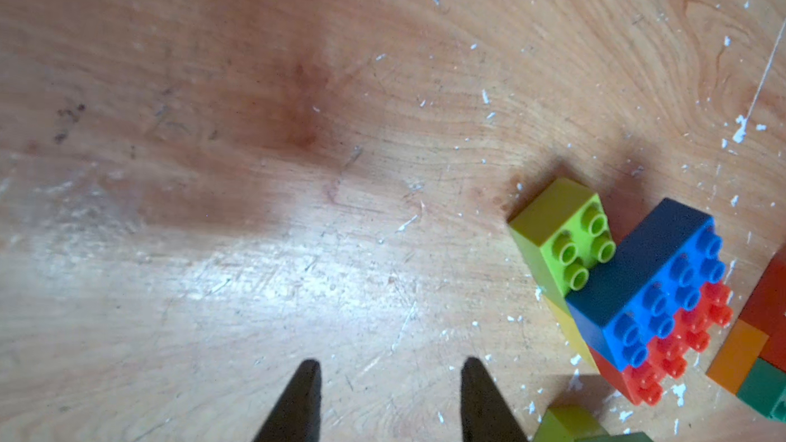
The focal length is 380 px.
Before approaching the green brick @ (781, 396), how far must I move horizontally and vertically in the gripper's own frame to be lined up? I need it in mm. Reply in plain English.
Shift 262 millimeters right and 154 millimeters down.
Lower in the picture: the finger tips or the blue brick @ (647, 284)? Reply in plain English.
The finger tips are lower in the picture.
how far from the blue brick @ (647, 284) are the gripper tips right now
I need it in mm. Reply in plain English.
113 millimeters.
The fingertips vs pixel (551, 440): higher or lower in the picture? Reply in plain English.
The fingertips are higher in the picture.
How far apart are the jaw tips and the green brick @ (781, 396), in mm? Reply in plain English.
Close to 319 millimeters.
